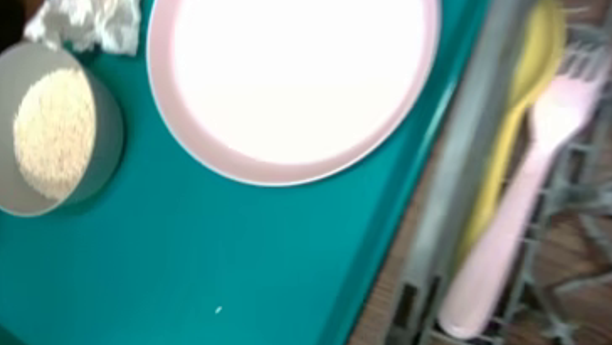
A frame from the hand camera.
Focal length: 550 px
(1) Work out how far point [231, 266] is from point [340, 115]. Answer in millimeters. Format: JSON
Solution: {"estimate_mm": 121}
(2) Work out how far point [42, 337] is from point [121, 41]. Answer in millimeters. Format: JSON
Solution: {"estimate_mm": 235}
(3) Work out how far point [54, 228] is from point [424, 295]. Answer in millimeters. Format: JSON
Solution: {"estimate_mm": 292}
